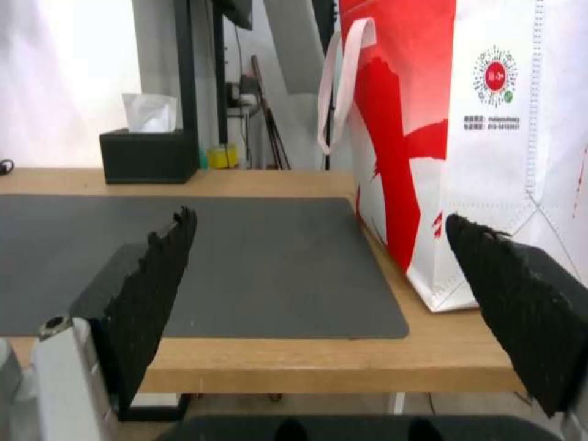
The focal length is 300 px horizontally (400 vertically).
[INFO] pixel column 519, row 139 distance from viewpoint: 30.3cm.
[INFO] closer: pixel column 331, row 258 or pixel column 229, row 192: Pixel column 331, row 258.
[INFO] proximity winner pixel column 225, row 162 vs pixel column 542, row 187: Pixel column 542, row 187.
